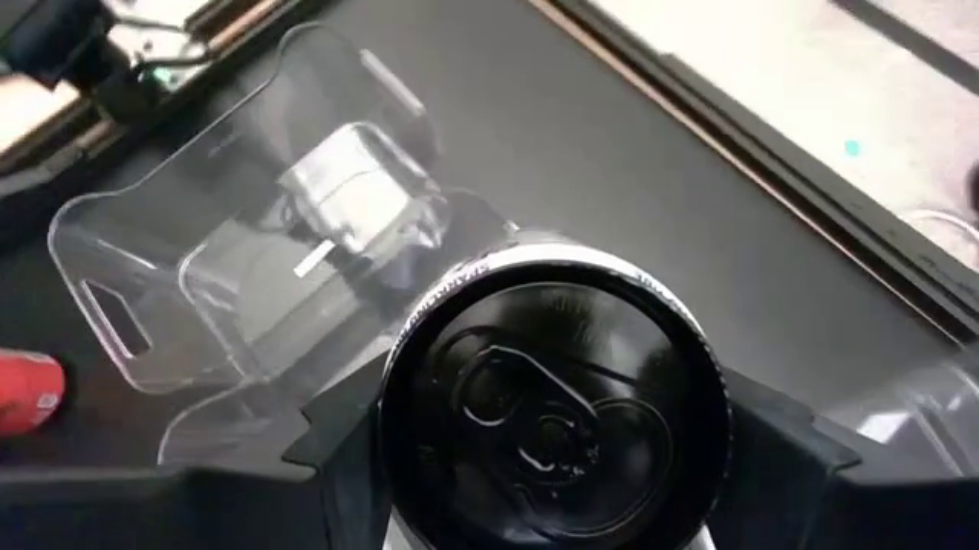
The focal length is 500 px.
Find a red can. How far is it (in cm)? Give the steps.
Position in the image: (32, 373)
Opposite edges: (32, 353), (32, 430)
Apparent size = 430 - 353 = 77 px
Physical size: about 6.3 cm
Distance from the camera = focal length * physical size / apparent size = 500 * 6.3 / 77 = 40.9 cm
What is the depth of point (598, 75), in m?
0.459
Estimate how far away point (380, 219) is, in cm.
43.7
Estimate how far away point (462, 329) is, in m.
0.080
